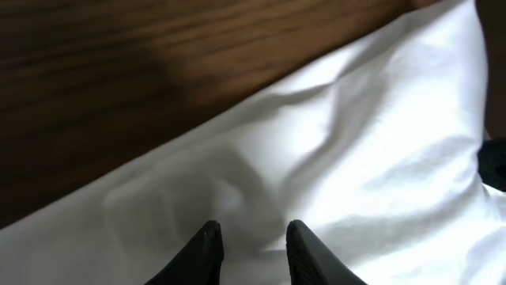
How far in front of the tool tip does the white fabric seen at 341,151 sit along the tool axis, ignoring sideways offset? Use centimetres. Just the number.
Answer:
3.4
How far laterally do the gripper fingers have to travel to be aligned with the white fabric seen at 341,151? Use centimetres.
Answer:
right 4.1
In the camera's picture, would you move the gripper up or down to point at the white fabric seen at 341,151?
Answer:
up
